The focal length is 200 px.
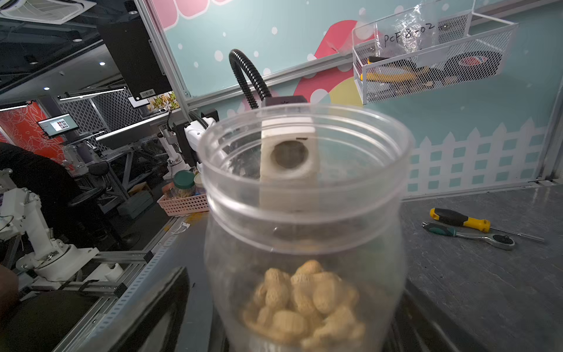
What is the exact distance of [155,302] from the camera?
74 mm

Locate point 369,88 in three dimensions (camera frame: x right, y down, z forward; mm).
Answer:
(205, -171, 438)

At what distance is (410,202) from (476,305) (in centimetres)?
28.2

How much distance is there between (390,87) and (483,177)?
0.476 m

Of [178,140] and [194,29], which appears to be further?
[194,29]

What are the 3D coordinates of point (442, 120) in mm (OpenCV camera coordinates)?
(475, -135, 564)

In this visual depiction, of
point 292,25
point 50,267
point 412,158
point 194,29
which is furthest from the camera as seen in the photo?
point 50,267

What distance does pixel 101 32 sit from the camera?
2.041 feet

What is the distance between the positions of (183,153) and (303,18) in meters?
0.444

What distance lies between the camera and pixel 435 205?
0.558 m

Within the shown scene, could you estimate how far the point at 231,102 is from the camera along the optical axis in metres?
0.651

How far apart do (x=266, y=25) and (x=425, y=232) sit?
655 mm

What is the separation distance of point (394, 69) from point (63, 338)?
1019mm

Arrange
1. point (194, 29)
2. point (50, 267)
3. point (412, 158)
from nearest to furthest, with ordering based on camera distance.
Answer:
point (194, 29), point (412, 158), point (50, 267)

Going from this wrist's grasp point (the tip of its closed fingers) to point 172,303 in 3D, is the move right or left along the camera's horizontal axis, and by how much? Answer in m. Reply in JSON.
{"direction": "left", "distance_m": 0.046}

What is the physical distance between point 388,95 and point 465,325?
0.418 m

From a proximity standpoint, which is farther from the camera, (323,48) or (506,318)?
(323,48)

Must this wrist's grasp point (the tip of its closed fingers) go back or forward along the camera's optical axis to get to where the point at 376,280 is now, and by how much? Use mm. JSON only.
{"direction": "forward", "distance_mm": 32}

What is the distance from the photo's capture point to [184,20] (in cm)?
56.9

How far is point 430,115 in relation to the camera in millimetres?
564

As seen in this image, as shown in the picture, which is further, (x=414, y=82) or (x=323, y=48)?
(x=323, y=48)

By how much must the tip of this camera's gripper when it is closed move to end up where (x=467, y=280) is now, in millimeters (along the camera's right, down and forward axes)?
(371, 150, 288)

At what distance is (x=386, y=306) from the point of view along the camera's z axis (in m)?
0.087

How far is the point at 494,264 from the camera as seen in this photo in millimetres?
394

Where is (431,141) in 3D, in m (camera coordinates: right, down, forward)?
(0.468, -0.081, 0.594)

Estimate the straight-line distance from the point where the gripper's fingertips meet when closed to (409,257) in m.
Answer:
0.492

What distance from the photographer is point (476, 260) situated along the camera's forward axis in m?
0.409
